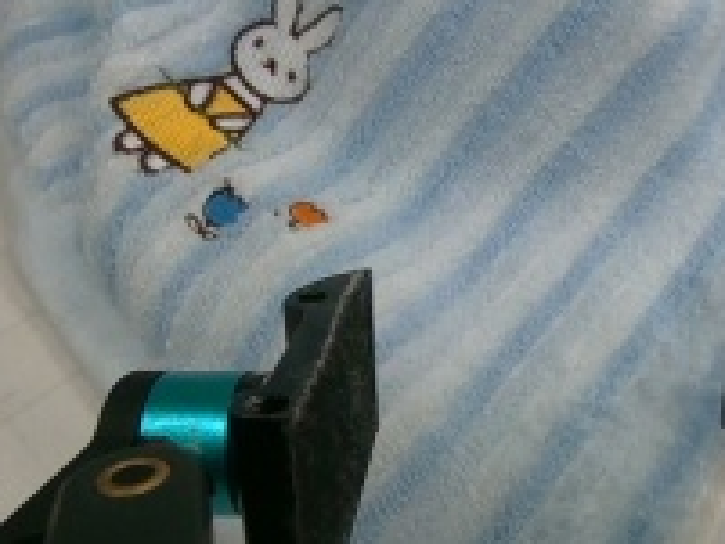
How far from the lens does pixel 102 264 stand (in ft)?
0.554

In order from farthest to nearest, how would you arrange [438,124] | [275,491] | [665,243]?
[438,124]
[665,243]
[275,491]

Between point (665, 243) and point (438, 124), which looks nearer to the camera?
point (665, 243)

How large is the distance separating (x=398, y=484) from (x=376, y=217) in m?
0.067

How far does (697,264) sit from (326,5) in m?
0.099

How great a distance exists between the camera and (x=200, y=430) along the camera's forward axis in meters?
0.077

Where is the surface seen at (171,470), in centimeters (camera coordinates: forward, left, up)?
(6.9, 1.6, -1.7)

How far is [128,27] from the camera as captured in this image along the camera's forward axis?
0.198 m

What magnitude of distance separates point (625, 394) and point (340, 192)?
7.7 cm

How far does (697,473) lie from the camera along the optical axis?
0.109m

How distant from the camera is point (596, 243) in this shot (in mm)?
148

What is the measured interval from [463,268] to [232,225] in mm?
50

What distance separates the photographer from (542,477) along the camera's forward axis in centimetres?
10.9

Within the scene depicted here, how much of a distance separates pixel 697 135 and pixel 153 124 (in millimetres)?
119

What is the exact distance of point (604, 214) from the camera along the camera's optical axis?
153mm

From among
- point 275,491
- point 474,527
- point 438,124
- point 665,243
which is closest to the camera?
point 275,491

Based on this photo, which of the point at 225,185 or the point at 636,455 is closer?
the point at 636,455

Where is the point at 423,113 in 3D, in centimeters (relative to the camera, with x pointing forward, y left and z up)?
(16.8, -1.4, 3.4)

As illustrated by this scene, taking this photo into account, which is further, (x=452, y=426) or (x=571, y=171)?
(x=571, y=171)

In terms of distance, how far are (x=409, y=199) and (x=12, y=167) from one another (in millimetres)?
96

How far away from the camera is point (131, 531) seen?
0.061 metres

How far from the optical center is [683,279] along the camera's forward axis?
13.6 cm

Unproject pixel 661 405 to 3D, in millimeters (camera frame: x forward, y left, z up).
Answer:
(118, -47, -21)
